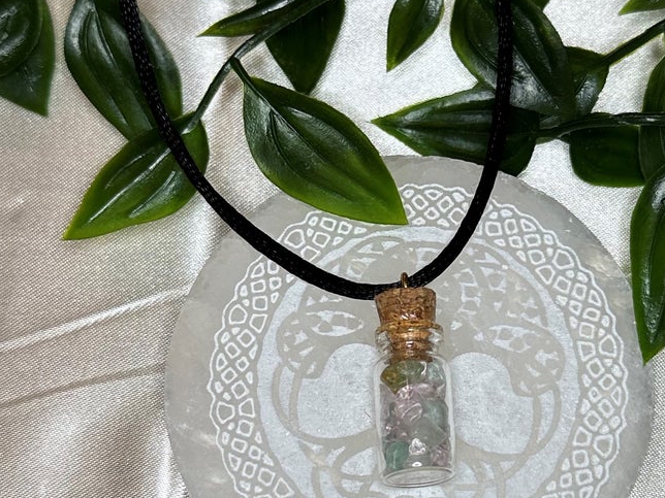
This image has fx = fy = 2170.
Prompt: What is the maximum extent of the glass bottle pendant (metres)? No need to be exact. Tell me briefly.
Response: I make the glass bottle pendant about 0.04 m.

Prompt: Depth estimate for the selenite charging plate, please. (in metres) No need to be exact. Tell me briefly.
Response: Looks like 0.42 m.

